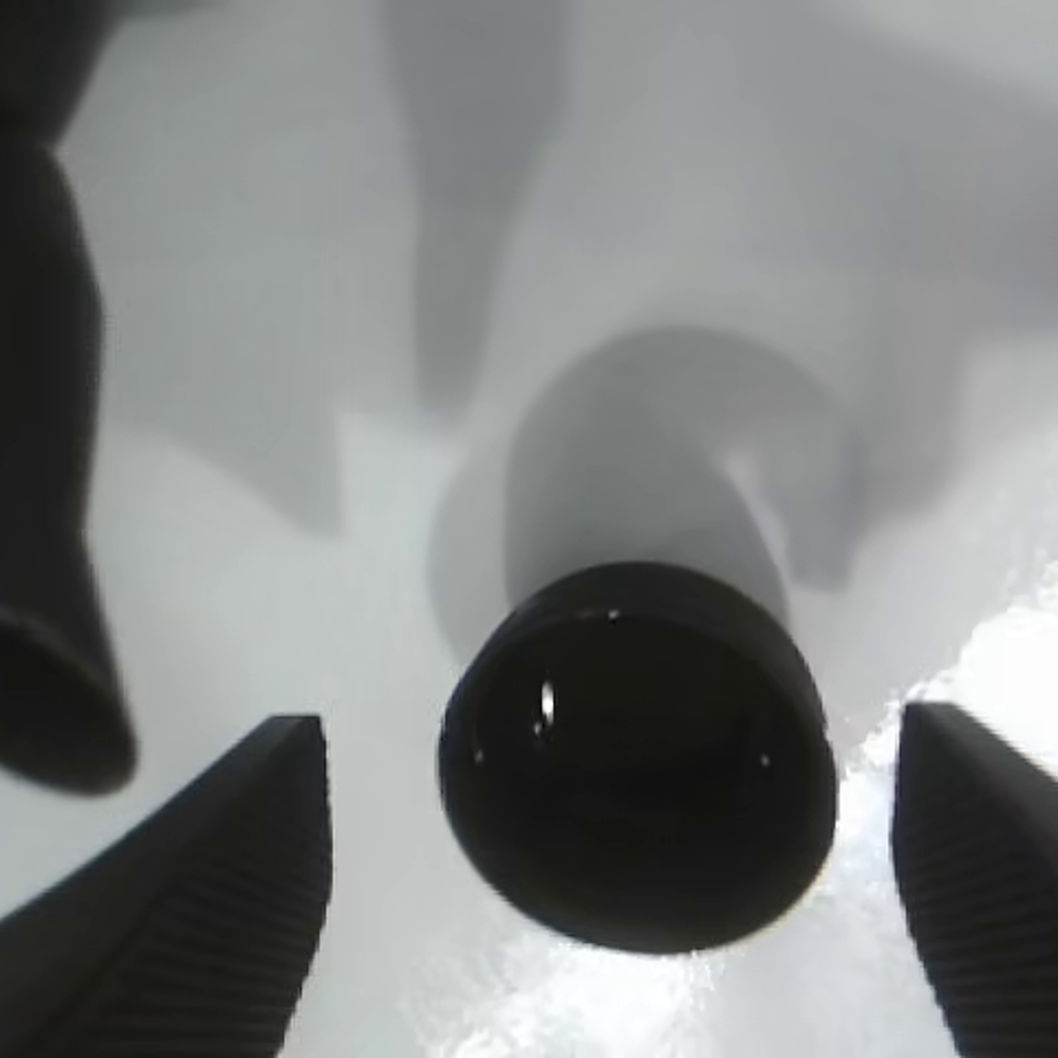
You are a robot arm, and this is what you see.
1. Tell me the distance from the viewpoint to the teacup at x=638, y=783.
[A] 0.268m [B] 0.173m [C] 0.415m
[B]
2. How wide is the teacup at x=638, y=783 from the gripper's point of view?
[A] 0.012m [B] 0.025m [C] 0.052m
[C]
